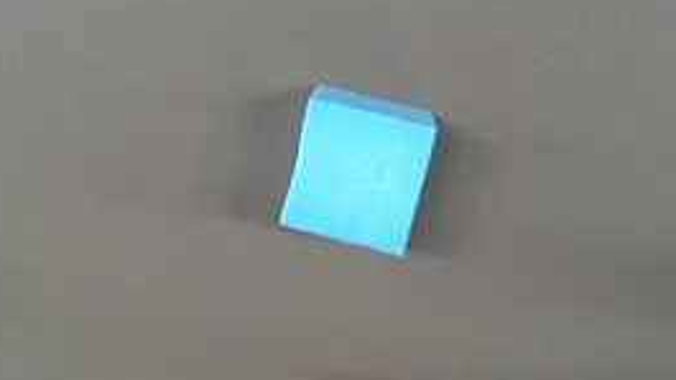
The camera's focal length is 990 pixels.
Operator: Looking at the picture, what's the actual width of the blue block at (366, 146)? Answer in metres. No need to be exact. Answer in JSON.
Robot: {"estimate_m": 0.06}
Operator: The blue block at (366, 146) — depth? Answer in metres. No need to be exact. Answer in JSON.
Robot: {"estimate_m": 0.45}
